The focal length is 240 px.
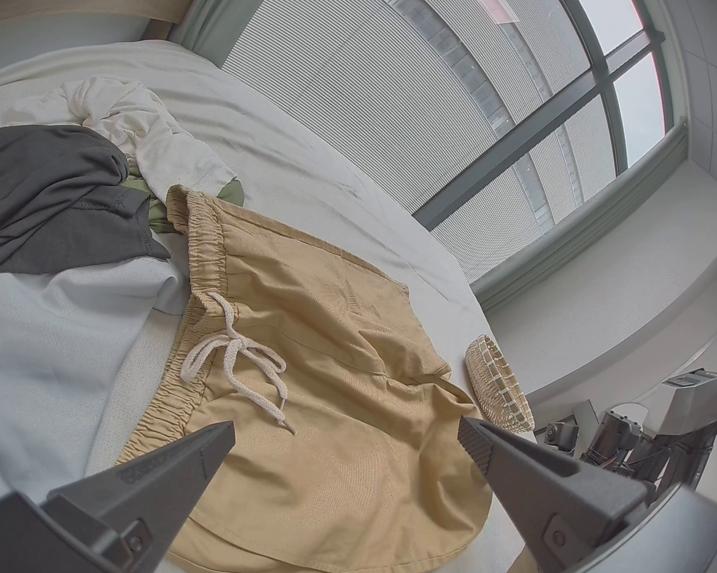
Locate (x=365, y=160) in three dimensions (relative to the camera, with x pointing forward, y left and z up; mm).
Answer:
(1195, -41, 664)

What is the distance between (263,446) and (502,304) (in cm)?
208.1

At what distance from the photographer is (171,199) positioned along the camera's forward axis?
7.53 inches

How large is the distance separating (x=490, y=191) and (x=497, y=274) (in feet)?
2.082

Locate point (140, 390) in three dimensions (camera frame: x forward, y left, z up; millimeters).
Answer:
(115, 147, -69)

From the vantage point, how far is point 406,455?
0.260 meters

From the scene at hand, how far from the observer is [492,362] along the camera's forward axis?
45.8 centimetres

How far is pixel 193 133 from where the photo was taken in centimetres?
31.7

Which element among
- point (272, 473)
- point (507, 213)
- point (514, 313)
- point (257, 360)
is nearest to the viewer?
point (272, 473)

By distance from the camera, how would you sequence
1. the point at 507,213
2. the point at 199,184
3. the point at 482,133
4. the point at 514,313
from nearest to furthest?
the point at 199,184, the point at 482,133, the point at 507,213, the point at 514,313

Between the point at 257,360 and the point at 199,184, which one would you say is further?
the point at 199,184

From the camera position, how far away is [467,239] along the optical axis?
1.528 m

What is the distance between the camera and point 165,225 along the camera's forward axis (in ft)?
0.657

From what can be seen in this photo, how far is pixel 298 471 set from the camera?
16.2cm

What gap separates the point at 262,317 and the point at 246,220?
159mm

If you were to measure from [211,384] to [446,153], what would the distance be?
58.48 inches

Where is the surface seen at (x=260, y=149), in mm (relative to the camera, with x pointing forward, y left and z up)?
(446, 201, 292)

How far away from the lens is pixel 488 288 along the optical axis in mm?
1705

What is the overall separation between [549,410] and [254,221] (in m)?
2.722

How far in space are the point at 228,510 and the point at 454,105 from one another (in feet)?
5.055

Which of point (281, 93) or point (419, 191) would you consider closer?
point (281, 93)

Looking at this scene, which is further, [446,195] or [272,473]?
[446,195]

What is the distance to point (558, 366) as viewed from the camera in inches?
55.11
